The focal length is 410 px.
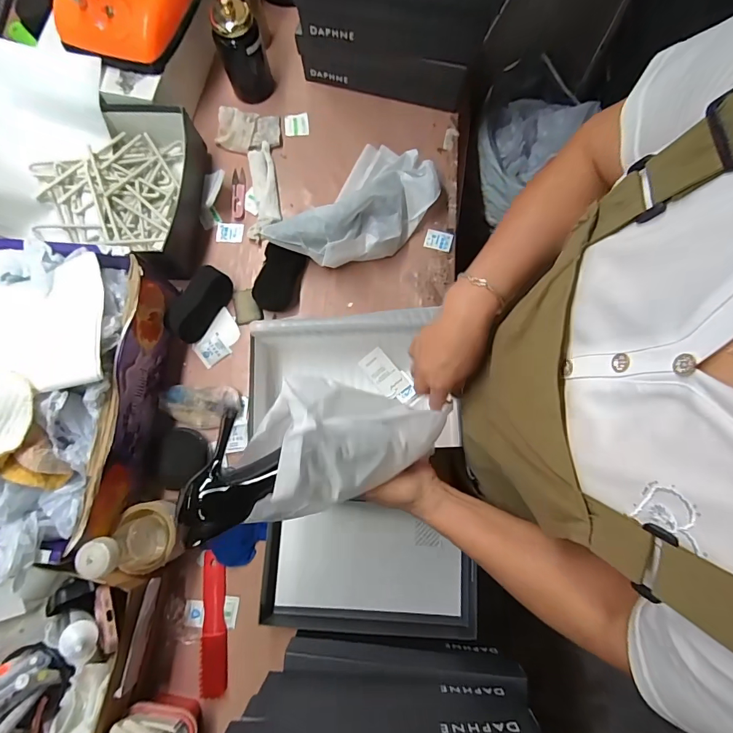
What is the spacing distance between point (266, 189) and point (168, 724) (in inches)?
31.47

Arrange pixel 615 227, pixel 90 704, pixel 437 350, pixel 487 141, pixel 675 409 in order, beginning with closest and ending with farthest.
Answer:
1. pixel 675 409
2. pixel 615 227
3. pixel 437 350
4. pixel 90 704
5. pixel 487 141

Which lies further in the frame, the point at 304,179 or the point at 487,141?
the point at 487,141

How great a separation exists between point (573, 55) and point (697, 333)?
1.009m

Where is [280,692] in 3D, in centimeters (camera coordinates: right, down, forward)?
(-9.6, 36.5, 45.5)

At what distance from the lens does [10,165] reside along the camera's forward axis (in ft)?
2.159

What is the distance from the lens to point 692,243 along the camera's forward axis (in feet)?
0.726

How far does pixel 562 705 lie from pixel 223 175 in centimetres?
157.8

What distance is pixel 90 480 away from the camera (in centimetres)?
50.7

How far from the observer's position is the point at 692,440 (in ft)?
0.694

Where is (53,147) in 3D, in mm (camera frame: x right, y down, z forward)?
(-517, -362, 672)

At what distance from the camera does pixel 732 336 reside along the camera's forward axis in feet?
0.643

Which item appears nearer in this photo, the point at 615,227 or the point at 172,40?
the point at 615,227

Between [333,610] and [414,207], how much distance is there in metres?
0.648

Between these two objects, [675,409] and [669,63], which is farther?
[669,63]

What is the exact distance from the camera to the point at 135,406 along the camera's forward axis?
22.96 inches

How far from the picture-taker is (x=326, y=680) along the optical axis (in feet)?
1.583

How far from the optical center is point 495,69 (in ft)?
2.959

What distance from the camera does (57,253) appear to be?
55.3 cm

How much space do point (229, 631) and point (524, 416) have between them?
21.46 inches

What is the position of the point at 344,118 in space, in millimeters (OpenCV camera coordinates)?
(-43, -473, 777)

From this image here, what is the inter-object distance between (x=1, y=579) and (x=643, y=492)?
24.46 inches

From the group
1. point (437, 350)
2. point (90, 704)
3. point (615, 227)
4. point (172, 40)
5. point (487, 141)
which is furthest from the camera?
point (487, 141)
